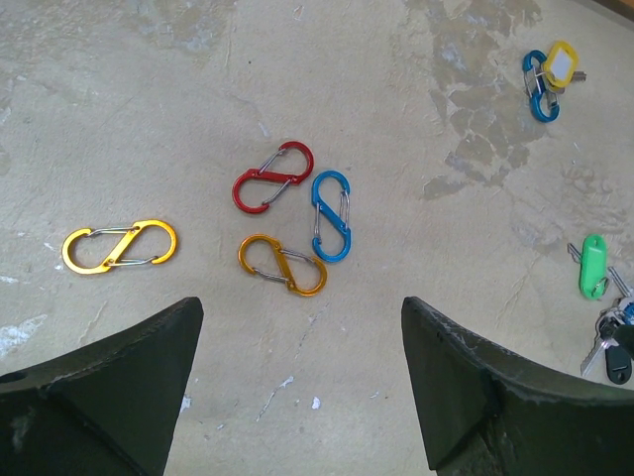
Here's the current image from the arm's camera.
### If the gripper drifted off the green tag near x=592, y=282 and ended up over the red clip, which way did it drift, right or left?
Left.

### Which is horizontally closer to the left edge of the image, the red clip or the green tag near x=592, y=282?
The red clip.

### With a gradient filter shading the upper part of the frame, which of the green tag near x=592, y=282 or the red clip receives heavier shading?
The red clip.

